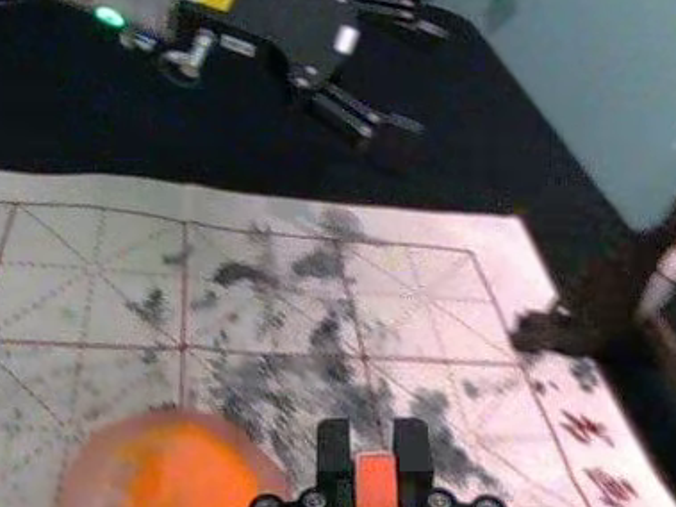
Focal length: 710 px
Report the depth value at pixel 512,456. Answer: 366 mm.
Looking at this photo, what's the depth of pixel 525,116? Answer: 676 mm.
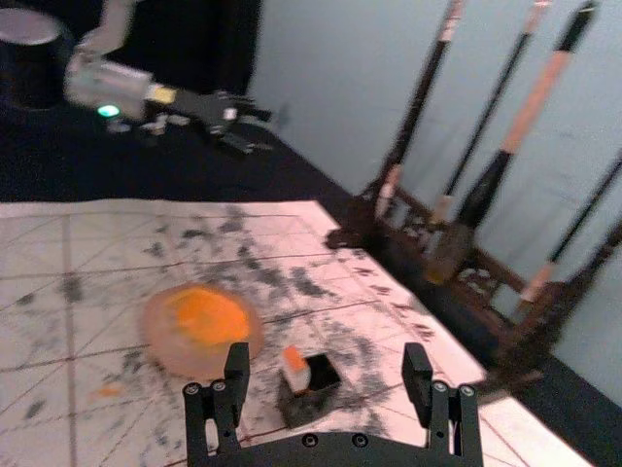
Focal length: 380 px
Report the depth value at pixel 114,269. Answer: 363 mm.
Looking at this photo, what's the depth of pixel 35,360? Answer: 265 mm.
